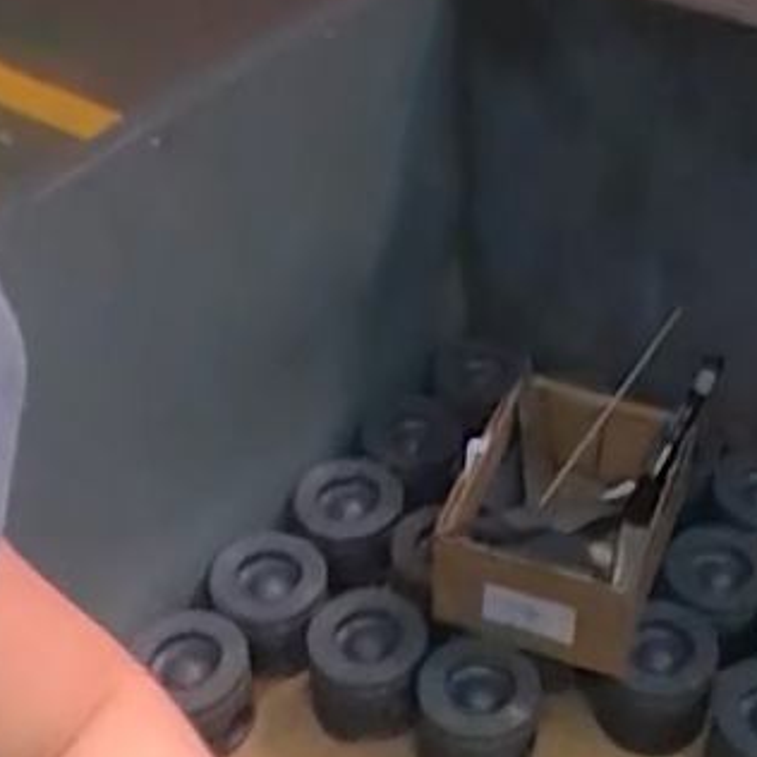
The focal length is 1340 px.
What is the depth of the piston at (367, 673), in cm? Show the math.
Endpoints: (366, 586), (365, 740)
True span: about 11.7 cm
Span in pixels = sqrt((366 - 365)^2 + (740 - 586)^2) = 154 px
Distance from the camera = focal length * true span / span in pixels = 1340 * 11.7 / 154 = 101.8 cm
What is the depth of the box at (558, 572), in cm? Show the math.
Endpoints: (706, 366), (602, 674)
True span: about 25.6 cm
Span in pixels = sqrt((706 - 602)^2 + (674 - 366)^2) = 325 px
Distance from the camera = focal length * true span / span in pixels = 1340 * 25.6 / 325 = 105.6 cm
